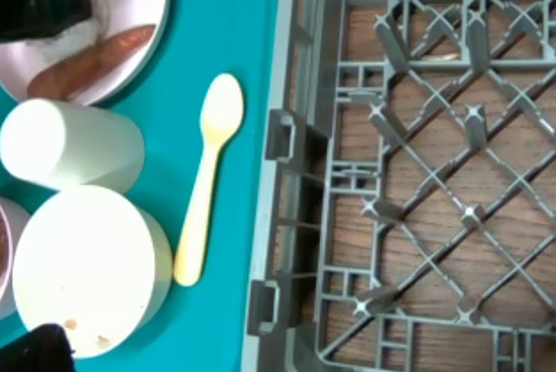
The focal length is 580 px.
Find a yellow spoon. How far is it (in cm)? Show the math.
Location: (221, 120)
Edges: (177, 282), (232, 77)
Size in pixels = √((232 − 177)² + (282 − 77)²) = 212 px
True size ≈ 15.8 cm
Distance = focal length × true size ÷ size in pixels = 580 × 15.8 ÷ 212 = 43.2 cm
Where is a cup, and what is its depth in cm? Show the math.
Location: (70, 146)
Edges: (1, 136), (143, 160)
Size in pixels = √((143 − 1)² + (160 − 136)²) = 144 px
True size ≈ 10.0 cm
Distance = focal length × true size ÷ size in pixels = 580 × 10.0 ÷ 144 = 40.3 cm
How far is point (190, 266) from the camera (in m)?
0.425
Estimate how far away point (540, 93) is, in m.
0.379
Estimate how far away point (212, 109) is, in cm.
44.0
